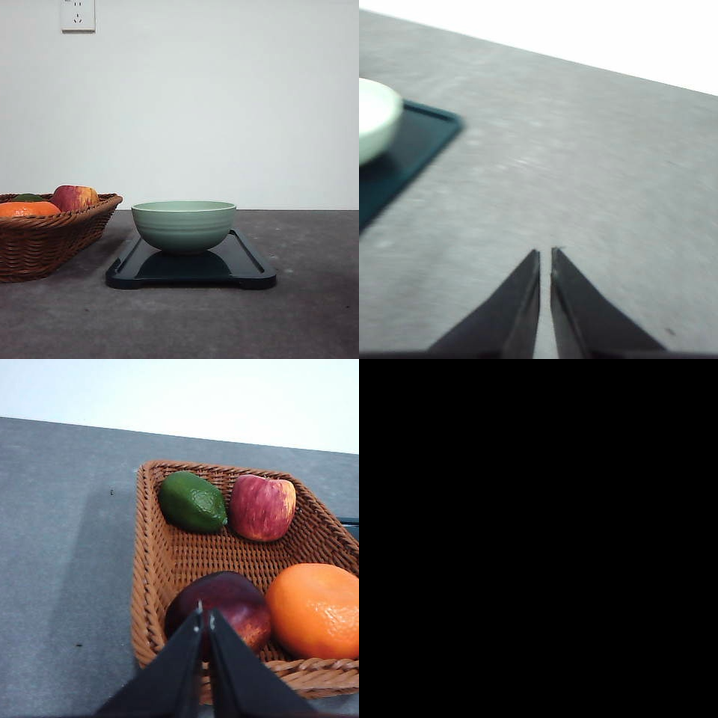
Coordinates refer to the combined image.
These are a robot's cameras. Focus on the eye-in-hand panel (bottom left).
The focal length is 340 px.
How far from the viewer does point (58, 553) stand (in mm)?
340

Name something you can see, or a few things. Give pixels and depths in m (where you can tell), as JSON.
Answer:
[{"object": "green fruit", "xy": [192, 502], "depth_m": 0.347}, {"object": "orange", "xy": [323, 611], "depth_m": 0.210}, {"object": "red-yellow apple", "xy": [262, 506], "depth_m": 0.333}, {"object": "dark red fruit", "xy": [219, 608]}]

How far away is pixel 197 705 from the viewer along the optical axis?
0.338ft

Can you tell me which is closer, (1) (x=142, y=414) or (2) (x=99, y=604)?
(2) (x=99, y=604)

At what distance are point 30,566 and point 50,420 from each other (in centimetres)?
45.4

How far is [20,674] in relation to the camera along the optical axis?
23.0 centimetres

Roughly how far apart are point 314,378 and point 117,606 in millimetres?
627

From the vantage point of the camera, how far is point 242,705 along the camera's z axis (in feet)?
0.228

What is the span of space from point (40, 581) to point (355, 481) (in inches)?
22.21

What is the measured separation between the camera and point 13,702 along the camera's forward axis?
8.42 inches

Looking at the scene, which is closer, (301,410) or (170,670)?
(170,670)

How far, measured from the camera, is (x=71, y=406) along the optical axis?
0.668 m

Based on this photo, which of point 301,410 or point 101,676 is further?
point 301,410

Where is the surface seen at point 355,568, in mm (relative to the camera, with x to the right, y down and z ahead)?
(149, 26, 278)

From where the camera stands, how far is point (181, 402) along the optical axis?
677 millimetres

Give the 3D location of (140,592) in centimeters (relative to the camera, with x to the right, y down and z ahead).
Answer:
(-2.4, 3.3, 21.0)

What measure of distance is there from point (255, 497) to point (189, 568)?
0.097 metres

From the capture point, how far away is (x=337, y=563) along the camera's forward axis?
29.5cm
